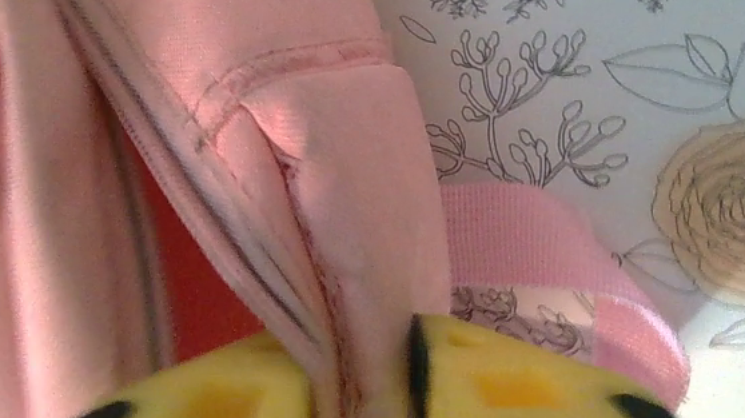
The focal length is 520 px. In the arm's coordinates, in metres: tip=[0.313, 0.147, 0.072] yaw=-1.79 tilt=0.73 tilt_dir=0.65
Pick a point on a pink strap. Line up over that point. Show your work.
Pink strap: pixel (533, 249)
Going straight down, the gripper lands at: (369, 339)
Gap right in the image ≈ 0.012 m
Gap up in the image ≈ 0.007 m
Image right, in the arm's axes = (cos(yaw), sin(yaw)) = (cos(-1.79), sin(-1.79)) = (-0.217, -0.976)
Image up, in the arm's axes = (-sin(yaw), cos(yaw)) = (0.976, -0.217)
Move = gap right × image right + gap up × image up = 0.012 × (-0.217, -0.976) + 0.007 × (0.976, -0.217) = (0.004, -0.013) m
Goal = tip + move = (0.313, 0.147) + (0.004, -0.013) = (0.317, 0.134) m
Length of the move = √(0.004² + (-0.013)²) = 0.014 m
Lined up already (within 0.02 m)? 0.014 < 0.02, so yes
